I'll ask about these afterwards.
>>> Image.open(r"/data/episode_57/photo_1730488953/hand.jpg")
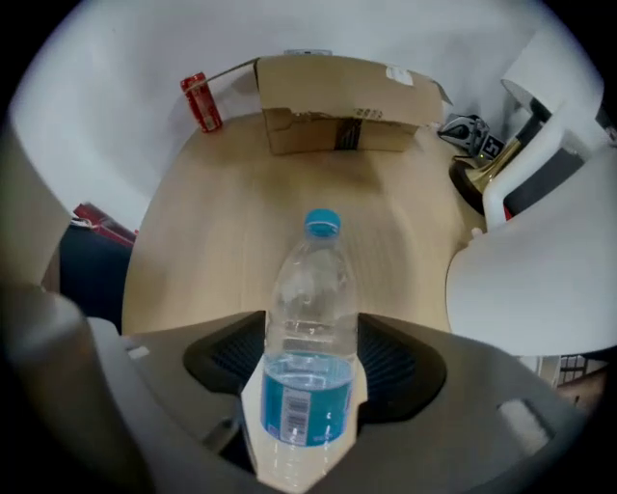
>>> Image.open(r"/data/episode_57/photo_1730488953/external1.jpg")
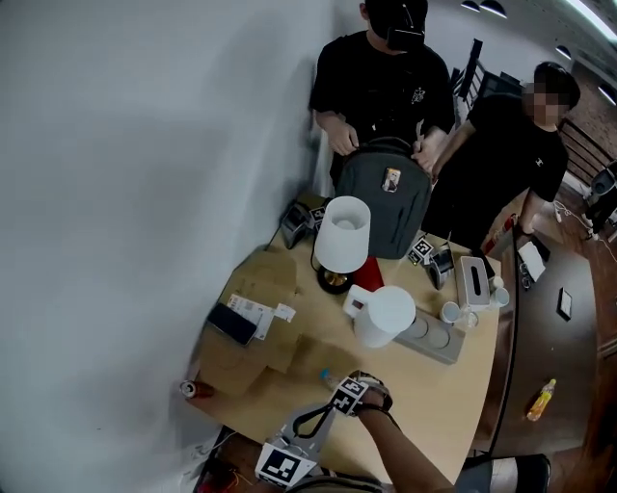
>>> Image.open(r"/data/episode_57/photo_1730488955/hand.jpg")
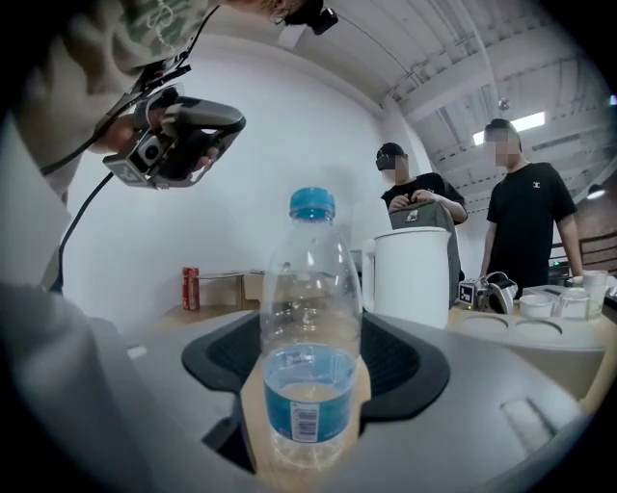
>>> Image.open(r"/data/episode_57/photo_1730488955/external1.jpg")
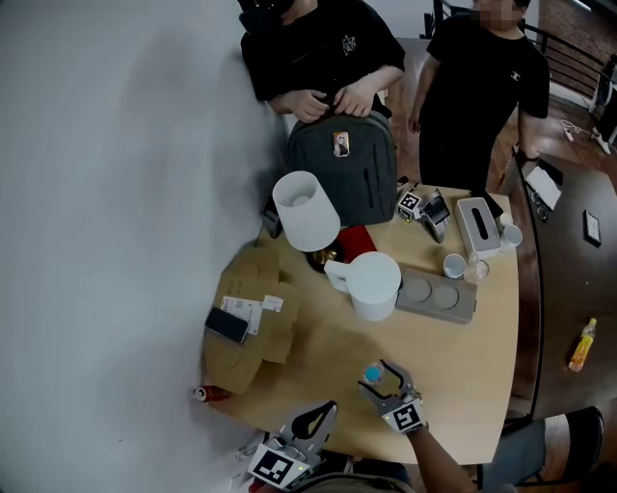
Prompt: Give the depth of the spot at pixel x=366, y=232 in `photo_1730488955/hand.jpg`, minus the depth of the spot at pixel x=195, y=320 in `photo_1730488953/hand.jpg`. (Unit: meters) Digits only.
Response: 0.268

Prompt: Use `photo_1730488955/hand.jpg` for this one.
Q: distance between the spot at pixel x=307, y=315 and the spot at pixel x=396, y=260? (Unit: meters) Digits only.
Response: 0.205

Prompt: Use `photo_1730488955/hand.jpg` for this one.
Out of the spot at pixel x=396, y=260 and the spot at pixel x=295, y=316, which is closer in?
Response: spot at pixel x=295, y=316

